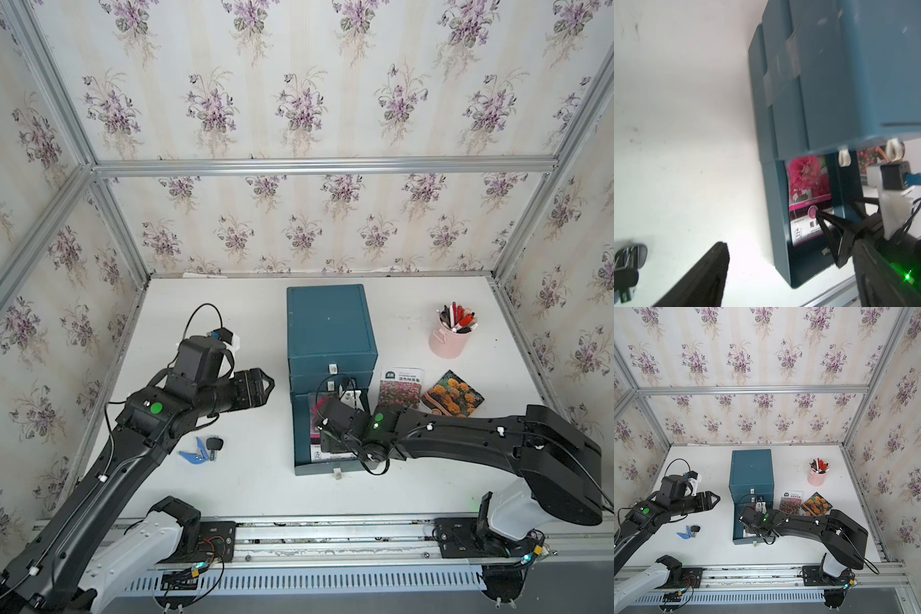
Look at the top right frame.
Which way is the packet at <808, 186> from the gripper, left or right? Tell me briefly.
For the packet at <808, 186>, it's right.
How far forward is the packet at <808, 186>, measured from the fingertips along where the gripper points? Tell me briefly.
Around 22.6 cm forward.
